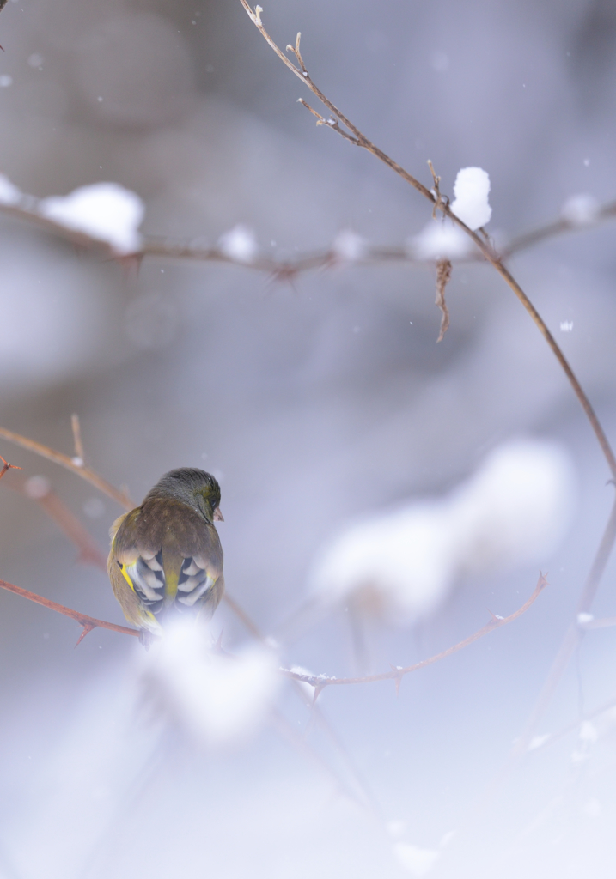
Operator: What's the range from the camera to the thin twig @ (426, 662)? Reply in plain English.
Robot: The estimated depth of the thin twig @ (426, 662) from the camera is 42.6 cm.
